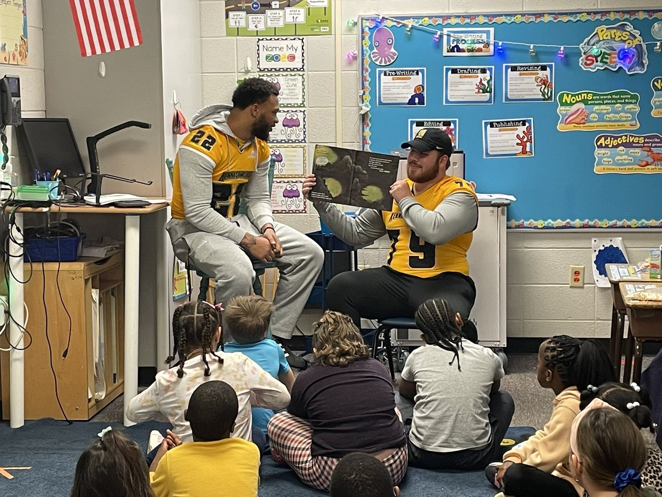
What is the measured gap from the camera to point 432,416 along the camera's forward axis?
2988mm

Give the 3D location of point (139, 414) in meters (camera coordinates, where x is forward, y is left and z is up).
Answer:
(2.80, 0.62, -0.54)

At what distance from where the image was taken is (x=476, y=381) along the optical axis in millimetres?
2990

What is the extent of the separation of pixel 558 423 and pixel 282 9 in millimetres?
3190

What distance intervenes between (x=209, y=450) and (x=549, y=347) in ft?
3.77

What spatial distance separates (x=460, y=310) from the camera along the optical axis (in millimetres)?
3809

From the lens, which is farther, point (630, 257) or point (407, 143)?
point (630, 257)

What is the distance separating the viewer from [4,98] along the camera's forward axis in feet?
11.6

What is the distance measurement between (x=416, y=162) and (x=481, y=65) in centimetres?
109

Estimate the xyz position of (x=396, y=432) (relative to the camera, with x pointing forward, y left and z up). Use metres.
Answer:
(2.90, -0.22, -0.62)

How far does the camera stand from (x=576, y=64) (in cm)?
482

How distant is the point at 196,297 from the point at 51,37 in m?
1.59

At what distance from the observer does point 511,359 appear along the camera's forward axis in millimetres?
4918

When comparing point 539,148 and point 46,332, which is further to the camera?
point 539,148

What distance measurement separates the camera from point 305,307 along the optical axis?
16.9ft

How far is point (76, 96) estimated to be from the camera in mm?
4215

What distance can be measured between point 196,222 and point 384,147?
57.7 inches

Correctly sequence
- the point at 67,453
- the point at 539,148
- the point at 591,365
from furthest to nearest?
the point at 539,148 → the point at 67,453 → the point at 591,365

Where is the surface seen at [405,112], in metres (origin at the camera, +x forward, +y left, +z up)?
(4.93, -0.42, 0.78)

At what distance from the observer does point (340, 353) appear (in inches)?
115

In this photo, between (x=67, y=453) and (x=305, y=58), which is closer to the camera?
(x=67, y=453)

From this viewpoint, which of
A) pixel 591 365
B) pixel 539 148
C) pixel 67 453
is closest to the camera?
pixel 591 365

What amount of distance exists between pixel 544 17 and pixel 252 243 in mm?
2159
